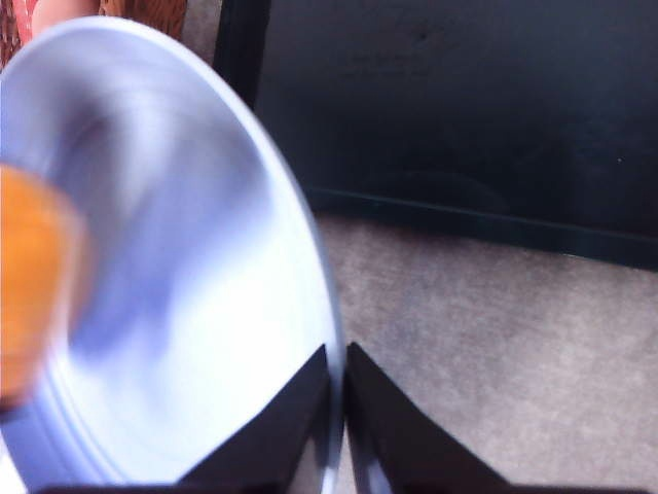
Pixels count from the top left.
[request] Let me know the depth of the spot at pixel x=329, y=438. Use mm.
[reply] In this image, the depth of the spot at pixel x=329, y=438 is roughly 102 millimeters.
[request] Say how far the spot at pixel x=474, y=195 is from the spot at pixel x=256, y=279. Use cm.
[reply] From the spot at pixel x=474, y=195 to the spot at pixel x=256, y=279 it is 9.8 centimeters.
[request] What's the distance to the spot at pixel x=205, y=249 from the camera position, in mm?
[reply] Relative to the camera, the spot at pixel x=205, y=249 sits at a depth of 148 millimeters.
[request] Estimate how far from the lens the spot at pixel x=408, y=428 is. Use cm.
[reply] The distance between the lens and the spot at pixel x=408, y=428 is 7.9 centimeters.
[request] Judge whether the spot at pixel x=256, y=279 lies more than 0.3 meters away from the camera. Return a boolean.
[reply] false
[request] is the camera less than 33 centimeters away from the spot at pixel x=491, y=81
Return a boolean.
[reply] true
